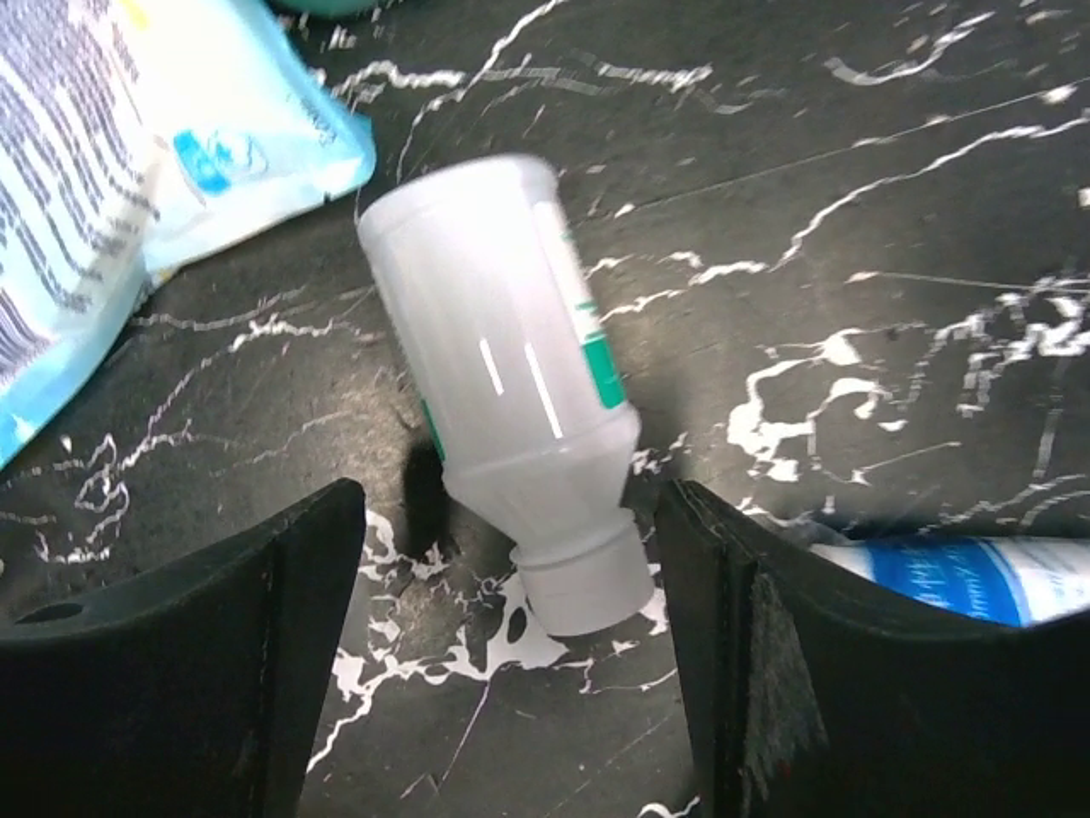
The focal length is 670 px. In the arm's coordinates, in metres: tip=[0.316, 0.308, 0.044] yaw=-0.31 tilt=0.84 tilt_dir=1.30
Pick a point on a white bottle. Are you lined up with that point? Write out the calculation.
White bottle: pixel (467, 246)
Going straight down, the gripper lands at: (509, 490)
Offset right in the image: about -0.008 m
Offset up in the image: about 0.050 m
Image right, in the arm's axes = (cos(yaw), sin(yaw)) = (cos(-0.31), sin(-0.31)) = (0.952, -0.305)
Image up, in the arm's axes = (-sin(yaw), cos(yaw)) = (0.305, 0.952)
Move = offset right * image right + offset up * image up = -0.008 * (0.952, -0.305) + 0.050 * (0.305, 0.952) = (0.008, 0.050) m
New position = tip + move = (0.316, 0.308) + (0.008, 0.050) = (0.324, 0.358) m
Distance to move = sqrt(0.008^2 + 0.050^2) = 0.051 m
Lined up (within 0.02 m)? 0.051 >= 0.02, so no
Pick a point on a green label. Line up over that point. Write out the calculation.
Green label: pixel (600, 358)
Going straight down, the gripper lands at: (509, 490)
Offset right in the image: about 0.019 m
Offset up in the image: about 0.029 m
Image right, in the arm's axes = (cos(yaw), sin(yaw)) = (cos(-0.31), sin(-0.31)) = (0.952, -0.305)
Image up, in the arm's axes = (-sin(yaw), cos(yaw)) = (0.305, 0.952)
Move = offset right * image right + offset up * image up = 0.019 * (0.952, -0.305) + 0.029 * (0.305, 0.952) = (0.027, 0.022) m
New position = tip + move = (0.316, 0.308) + (0.027, 0.022) = (0.343, 0.330) m
Distance to move = sqrt(0.027^2 + 0.022^2) = 0.035 m
Lined up before moving (within 0.02 m)? 0.035 >= 0.02, so no
